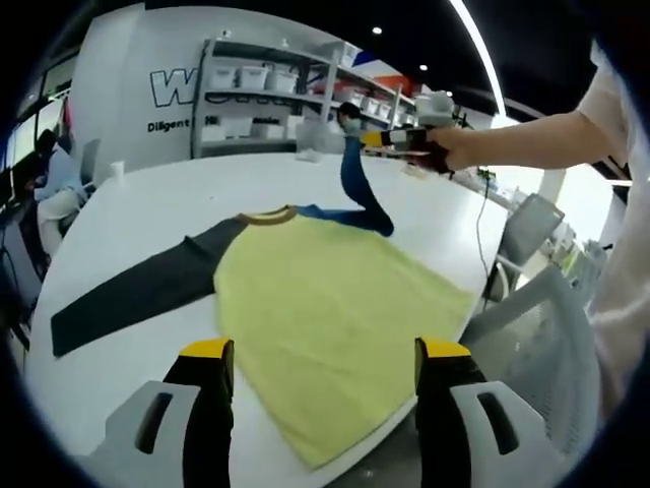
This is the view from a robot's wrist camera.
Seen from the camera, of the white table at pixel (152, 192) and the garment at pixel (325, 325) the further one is the white table.
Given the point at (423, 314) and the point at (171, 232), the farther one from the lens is the point at (171, 232).
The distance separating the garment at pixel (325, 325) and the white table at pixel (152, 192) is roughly 640 millimetres.
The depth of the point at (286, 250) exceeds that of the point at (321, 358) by 152 millimetres.
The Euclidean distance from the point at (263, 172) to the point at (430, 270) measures 675 millimetres.
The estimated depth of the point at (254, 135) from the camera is 2248 millimetres.
